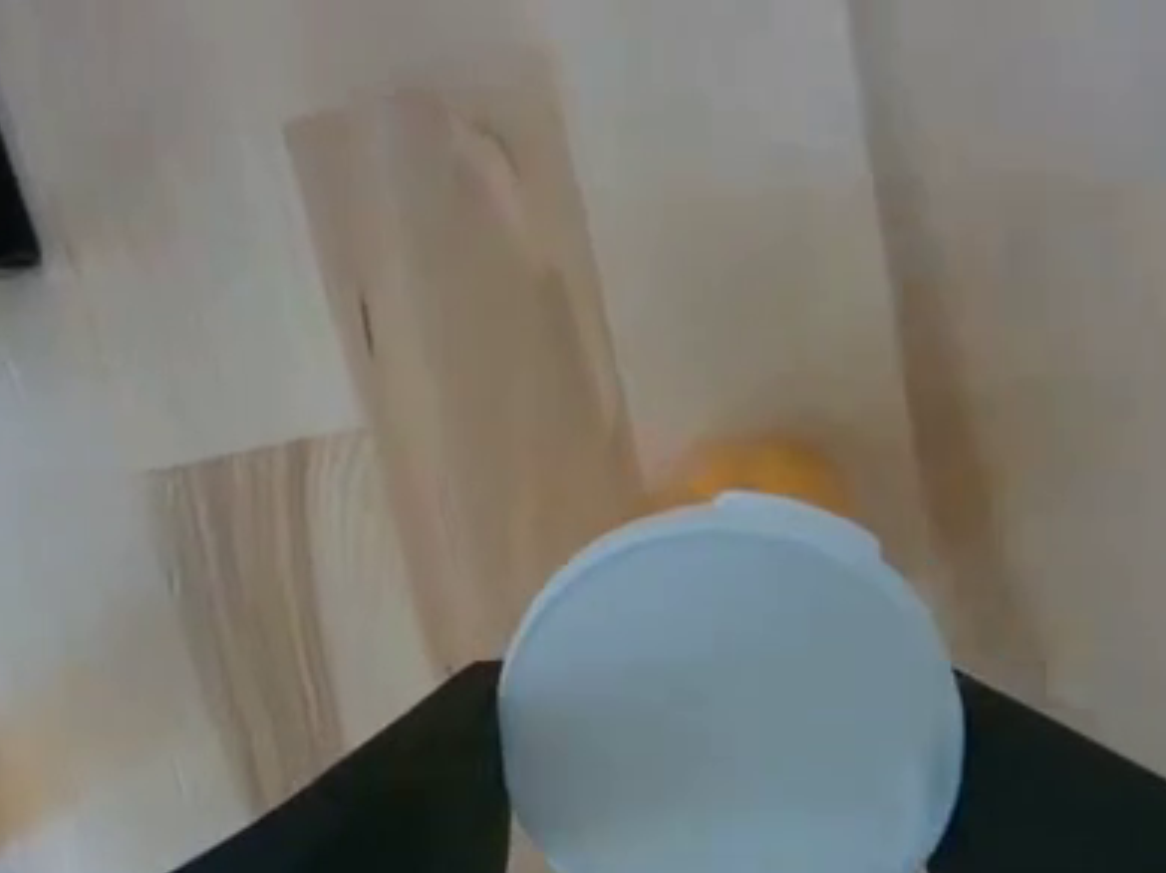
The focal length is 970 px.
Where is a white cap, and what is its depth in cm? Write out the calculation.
Location: (733, 766)
Opposite edges: (542, 851), (917, 593)
Apparent span = sqrt((917 - 542)**2 + (851 - 593)**2) = 455 px
Real span ~ 4.5 cm
Distance = focal length * real span / apparent span = 970 * 4.5 / 455 = 9.6 cm
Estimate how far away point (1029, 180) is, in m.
0.14
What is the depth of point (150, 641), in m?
0.17
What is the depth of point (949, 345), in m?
0.14
